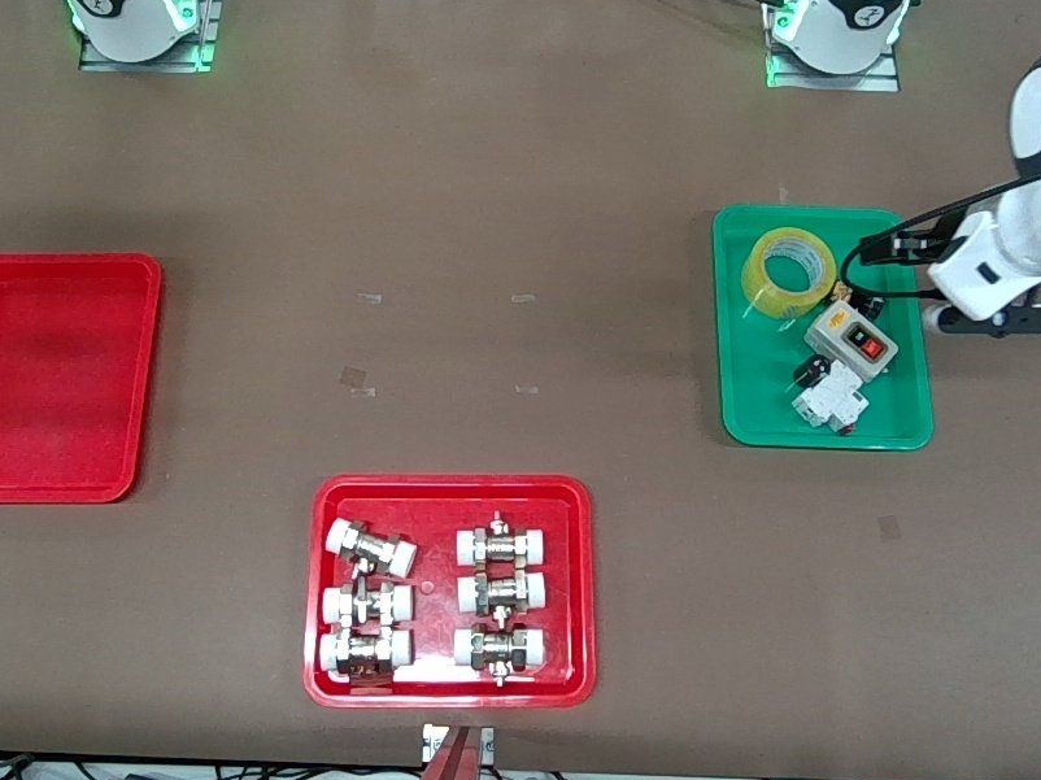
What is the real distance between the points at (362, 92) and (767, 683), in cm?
96.5
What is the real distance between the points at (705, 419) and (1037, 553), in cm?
42.7
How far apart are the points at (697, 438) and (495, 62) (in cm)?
62.5
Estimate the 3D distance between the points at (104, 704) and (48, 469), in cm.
29.6
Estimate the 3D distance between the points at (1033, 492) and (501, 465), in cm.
66.8
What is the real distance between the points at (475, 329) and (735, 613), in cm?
48.0
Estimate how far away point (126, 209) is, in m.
1.194
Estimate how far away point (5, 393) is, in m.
1.101
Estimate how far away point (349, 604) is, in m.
0.961
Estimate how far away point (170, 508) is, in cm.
105.6
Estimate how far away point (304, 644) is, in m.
0.973
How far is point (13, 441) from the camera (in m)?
1.081
